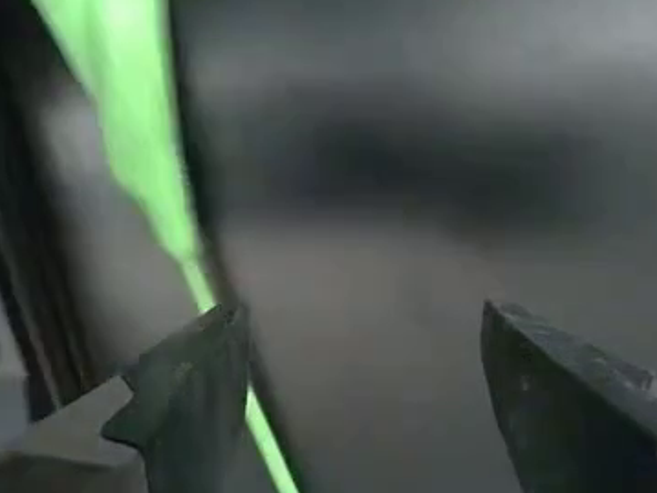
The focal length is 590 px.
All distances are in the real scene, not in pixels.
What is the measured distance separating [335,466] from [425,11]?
4.69 inches

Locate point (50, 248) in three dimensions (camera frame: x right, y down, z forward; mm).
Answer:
(-66, 0, 139)

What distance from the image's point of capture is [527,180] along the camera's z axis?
135mm

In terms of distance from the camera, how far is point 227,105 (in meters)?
0.133

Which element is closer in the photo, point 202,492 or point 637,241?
point 202,492

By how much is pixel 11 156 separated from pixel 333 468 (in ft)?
0.374

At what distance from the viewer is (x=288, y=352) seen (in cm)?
15.4

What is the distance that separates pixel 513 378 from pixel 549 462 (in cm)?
1.4

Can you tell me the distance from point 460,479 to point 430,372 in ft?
0.114

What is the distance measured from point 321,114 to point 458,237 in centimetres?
4.3

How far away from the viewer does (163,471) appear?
0.208 ft

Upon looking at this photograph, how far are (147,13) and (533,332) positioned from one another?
0.092 metres

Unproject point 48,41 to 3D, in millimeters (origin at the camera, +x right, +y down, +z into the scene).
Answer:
(-60, -44, 125)

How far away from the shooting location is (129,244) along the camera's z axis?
14.5 cm

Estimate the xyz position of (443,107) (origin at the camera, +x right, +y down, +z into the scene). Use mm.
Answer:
(26, -31, 131)

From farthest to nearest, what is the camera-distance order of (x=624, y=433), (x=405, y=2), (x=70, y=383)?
(x=70, y=383)
(x=405, y=2)
(x=624, y=433)

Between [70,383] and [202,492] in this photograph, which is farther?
[70,383]

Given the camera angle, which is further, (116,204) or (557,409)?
(116,204)

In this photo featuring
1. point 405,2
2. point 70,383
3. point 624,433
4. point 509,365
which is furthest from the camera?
point 70,383

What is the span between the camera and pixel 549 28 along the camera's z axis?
0.409ft

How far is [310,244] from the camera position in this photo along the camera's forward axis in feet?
0.472

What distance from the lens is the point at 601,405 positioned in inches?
2.71

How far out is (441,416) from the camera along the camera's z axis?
0.158 meters
